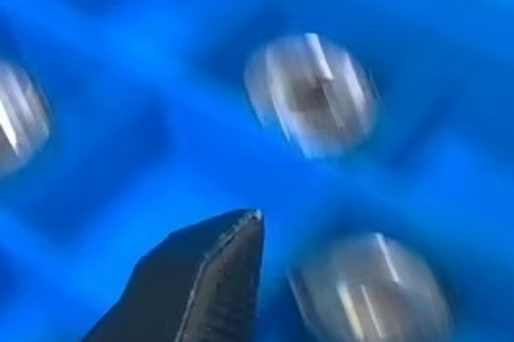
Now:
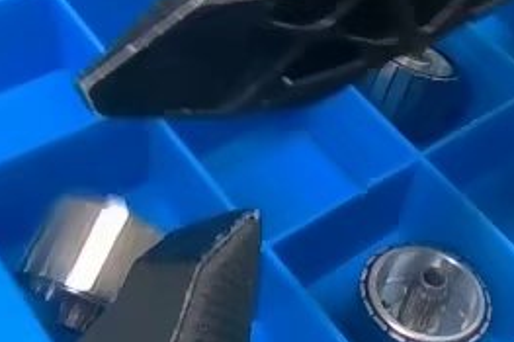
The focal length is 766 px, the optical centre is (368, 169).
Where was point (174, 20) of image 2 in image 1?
moved
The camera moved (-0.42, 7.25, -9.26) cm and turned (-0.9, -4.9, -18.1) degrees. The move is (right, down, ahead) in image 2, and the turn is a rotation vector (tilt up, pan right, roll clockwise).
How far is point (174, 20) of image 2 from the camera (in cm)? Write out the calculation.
Match in image 1: it moved, so can't triangulate
Depth by eye ≈ 9.5 cm
